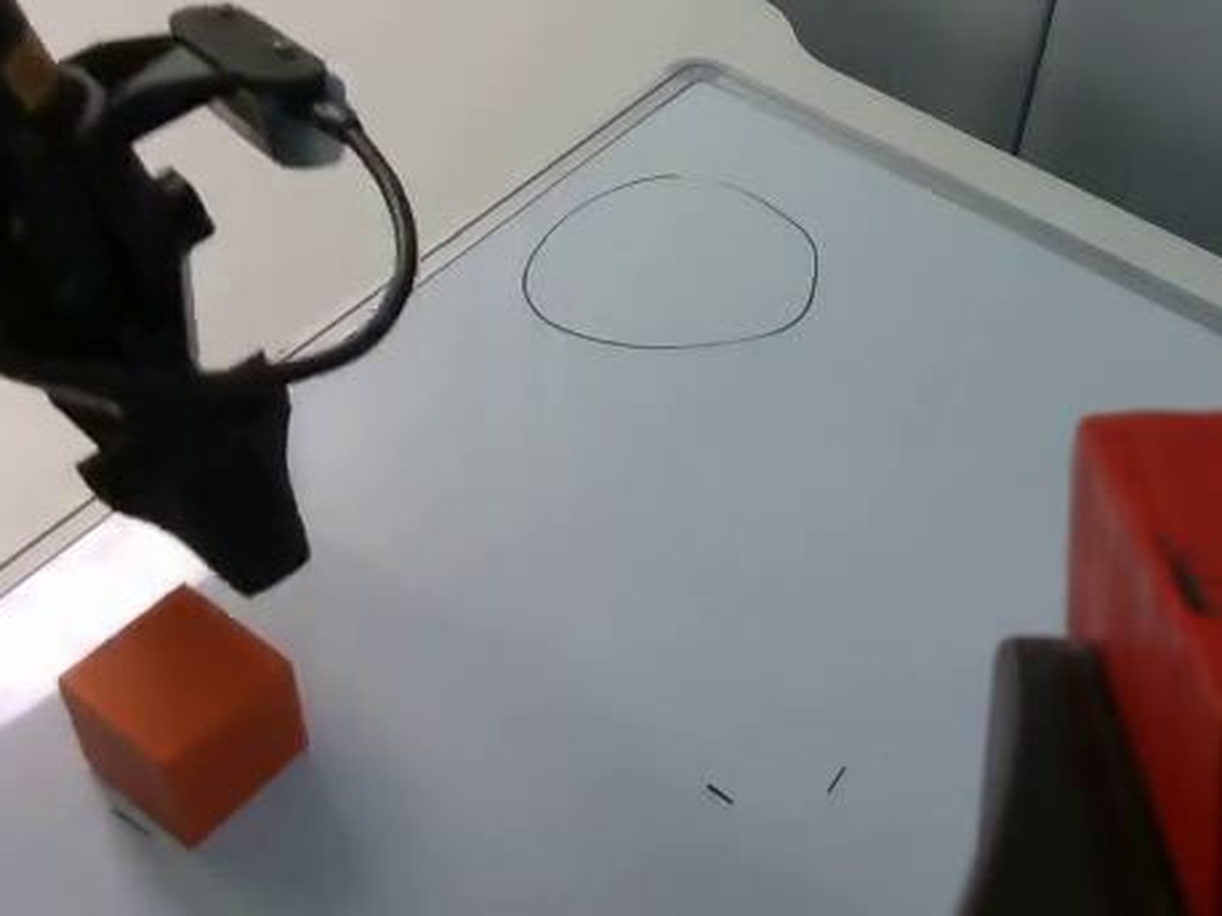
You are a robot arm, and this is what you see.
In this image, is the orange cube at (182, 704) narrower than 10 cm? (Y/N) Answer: Y
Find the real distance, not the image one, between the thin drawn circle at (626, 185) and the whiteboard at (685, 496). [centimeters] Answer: 19.9 cm
